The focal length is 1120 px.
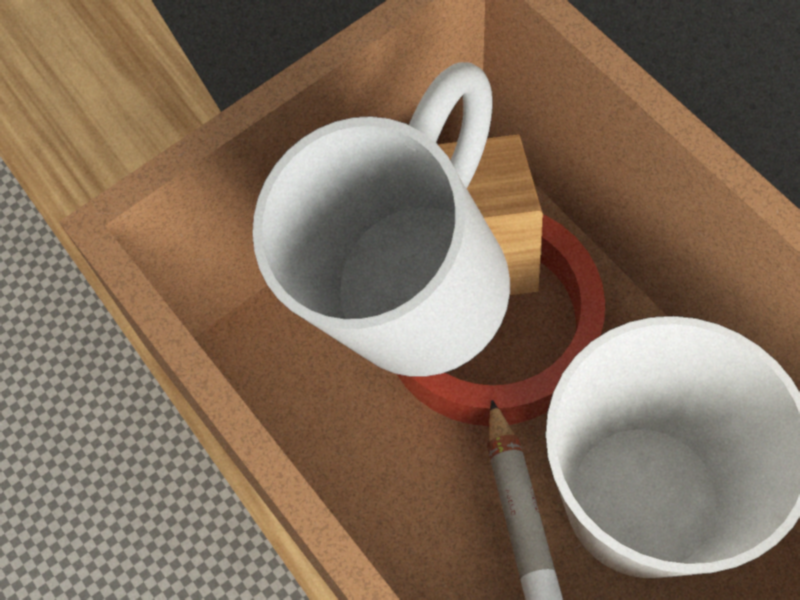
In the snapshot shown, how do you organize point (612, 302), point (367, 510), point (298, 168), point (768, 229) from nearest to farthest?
point (298, 168) < point (768, 229) < point (367, 510) < point (612, 302)

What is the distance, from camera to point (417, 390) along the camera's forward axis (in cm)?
47.5

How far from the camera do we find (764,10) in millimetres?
565

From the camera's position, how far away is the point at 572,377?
15.70 inches

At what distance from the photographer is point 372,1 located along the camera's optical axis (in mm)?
579

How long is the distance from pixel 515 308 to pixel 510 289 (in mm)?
43

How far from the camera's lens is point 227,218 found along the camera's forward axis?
446 mm

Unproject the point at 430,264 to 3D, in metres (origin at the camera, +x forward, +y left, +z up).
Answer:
(0.419, -0.011, 0.013)

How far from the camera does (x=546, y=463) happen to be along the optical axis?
0.472 m

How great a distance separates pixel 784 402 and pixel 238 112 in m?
0.222

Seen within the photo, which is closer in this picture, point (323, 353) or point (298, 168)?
point (298, 168)

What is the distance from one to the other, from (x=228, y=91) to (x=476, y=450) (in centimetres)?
22.2

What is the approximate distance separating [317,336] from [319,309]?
0.119 metres

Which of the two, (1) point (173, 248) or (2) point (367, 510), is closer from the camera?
(1) point (173, 248)

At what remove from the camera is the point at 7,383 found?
4.289ft

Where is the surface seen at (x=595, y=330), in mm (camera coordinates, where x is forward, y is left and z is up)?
(470, -82, -13)

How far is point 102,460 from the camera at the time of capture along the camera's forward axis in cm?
126.3
